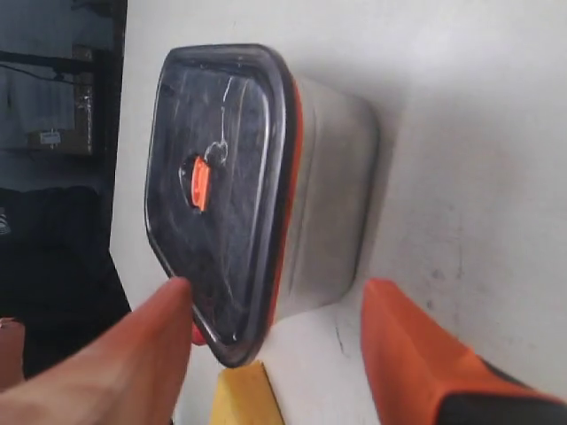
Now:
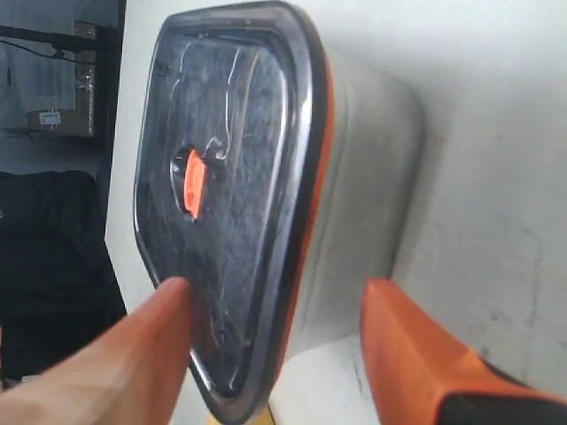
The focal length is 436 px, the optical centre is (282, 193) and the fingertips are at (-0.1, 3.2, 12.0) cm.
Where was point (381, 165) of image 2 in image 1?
[345, 164]
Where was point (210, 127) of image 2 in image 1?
[212, 138]
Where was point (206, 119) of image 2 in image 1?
[209, 132]
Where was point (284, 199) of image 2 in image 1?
[270, 187]
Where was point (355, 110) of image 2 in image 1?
[322, 122]
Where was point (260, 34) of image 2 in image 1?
[248, 68]
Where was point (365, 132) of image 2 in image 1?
[331, 138]
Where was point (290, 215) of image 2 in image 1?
[274, 196]
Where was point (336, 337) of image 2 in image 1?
[319, 305]
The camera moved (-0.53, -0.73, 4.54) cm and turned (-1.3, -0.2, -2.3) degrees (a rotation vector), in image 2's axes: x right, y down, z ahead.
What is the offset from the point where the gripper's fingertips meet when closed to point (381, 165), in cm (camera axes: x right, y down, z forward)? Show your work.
Same point in image 1: (345, 164)
Lens distortion: small
Without the rotation = (345, 164) rotated by (1.3, 0.2, 2.3) degrees = (348, 157)
Parallax in x = 348 - 381 = -33 px
Pixels from centre = 348 - 282 = 66 px
Depth = (focal length * move right - pixels from centre * move ahead) / parallax = (436 * (-0.53) - 66 * 4.54) / (-33) = (-231.08 - 299.64) / (-33) = -530.72 / (-33) = 16.1 cm
Right of the camera = (x - centre x) * depth / focal length = (381 - 282) * 16.1 / 436 = 3.7 cm
Down from the camera = (y - centre y) * depth / focal length = (165 - 193) * 16.1 / 436 = -1.0 cm
From the fingertips = (right, down, depth) - fingertips = (3.7, -1.0, 16.1) - (-0.1, 3.2, 12.0) = (3.8, -4.2, 4.1) cm
Would closing now pinch that exact spot? no
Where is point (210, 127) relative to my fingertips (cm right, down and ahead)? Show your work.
Same point in image 1: (212, 138)
Lens distortion: small
Without the rotation = (212, 138) rotated by (1.3, 0.2, 2.3) degrees = (216, 125)
Parallax in x = 216 - 210 = 6 px, too small to triangulate
Depth by eye ~ 18.0 cm
Right of the camera = (x - centre x) * depth / focal length = (210 - 282) * 18.0 / 436 = -3.0 cm
Down from the camera = (y - centre y) * depth / focal length = (127 - 193) * 18.0 / 436 = -2.7 cm
From the fingertips = (right, down, depth) - fingertips = (-3.0, -2.7, 18.0) - (-0.1, 3.2, 12.0) = (-2.9, -5.9, 6.0) cm
Would closing now pinch that exact spot? no
